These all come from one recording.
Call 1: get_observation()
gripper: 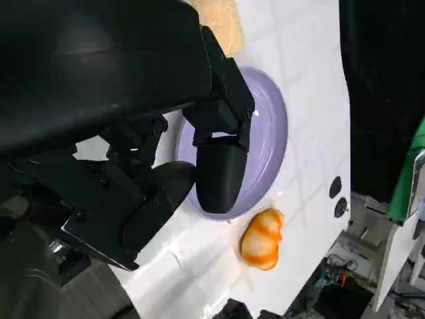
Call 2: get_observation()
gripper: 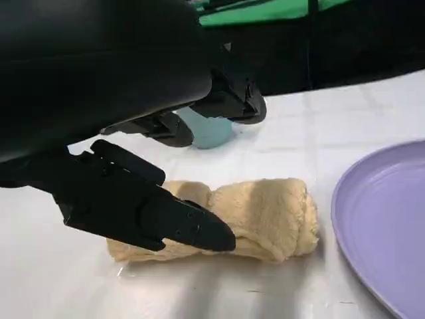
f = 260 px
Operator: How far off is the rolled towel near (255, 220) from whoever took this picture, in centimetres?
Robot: 18.6 cm
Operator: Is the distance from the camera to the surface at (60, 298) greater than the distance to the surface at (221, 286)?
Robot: Yes
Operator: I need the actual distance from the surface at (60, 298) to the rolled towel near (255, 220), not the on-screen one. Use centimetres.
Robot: 19.6 cm
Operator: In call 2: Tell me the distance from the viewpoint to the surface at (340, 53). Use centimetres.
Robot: 68.1 cm
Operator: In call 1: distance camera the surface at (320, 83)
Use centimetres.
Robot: 46.7 cm
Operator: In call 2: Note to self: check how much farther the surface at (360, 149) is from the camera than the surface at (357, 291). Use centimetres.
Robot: 12.1 cm
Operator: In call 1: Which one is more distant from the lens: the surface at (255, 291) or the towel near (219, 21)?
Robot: The surface at (255, 291)
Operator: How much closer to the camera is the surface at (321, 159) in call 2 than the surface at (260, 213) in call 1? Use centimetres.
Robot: 14.2 cm
